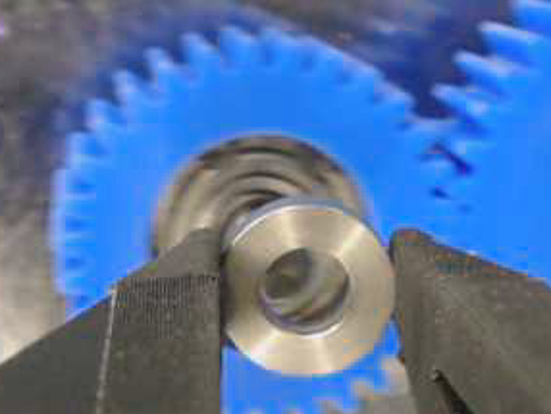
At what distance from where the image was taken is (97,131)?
190mm

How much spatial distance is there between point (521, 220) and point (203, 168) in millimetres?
52

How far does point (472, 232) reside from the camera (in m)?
0.20

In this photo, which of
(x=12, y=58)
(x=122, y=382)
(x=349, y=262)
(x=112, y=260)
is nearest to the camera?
(x=122, y=382)

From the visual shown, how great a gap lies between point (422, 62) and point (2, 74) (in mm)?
78

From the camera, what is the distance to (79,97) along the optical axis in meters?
0.23

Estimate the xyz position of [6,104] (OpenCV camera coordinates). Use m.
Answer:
(-0.049, -0.019, 0.226)

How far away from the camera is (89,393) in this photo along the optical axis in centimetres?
10.2

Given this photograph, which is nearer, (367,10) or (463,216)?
(463,216)

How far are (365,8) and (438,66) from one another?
1.8cm

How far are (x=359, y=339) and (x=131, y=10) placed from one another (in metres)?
0.09

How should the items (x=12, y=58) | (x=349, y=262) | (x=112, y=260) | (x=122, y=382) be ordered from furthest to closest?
(x=12, y=58), (x=112, y=260), (x=349, y=262), (x=122, y=382)

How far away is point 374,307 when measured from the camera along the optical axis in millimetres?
166

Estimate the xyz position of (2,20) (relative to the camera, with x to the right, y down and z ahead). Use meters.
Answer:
(-0.049, -0.034, 0.223)

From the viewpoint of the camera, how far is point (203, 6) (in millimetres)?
229

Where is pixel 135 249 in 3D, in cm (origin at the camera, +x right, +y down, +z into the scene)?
(-2.2, 0.7, 19.5)

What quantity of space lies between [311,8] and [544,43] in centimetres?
5.0

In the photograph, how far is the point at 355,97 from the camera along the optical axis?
195 mm

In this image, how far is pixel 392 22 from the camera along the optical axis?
0.774 feet

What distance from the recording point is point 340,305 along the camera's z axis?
0.547 ft

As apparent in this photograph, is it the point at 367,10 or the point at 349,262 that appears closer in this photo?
the point at 349,262

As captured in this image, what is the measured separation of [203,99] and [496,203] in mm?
50
